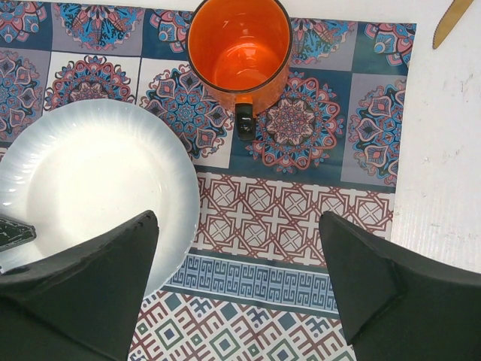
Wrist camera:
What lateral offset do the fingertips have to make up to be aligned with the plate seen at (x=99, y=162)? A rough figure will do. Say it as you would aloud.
left sixteen centimetres
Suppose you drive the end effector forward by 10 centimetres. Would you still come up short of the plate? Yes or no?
yes
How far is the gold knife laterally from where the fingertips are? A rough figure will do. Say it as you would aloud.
right twenty-one centimetres
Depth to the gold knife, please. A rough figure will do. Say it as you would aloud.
thirty centimetres
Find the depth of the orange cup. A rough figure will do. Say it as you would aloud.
thirty centimetres
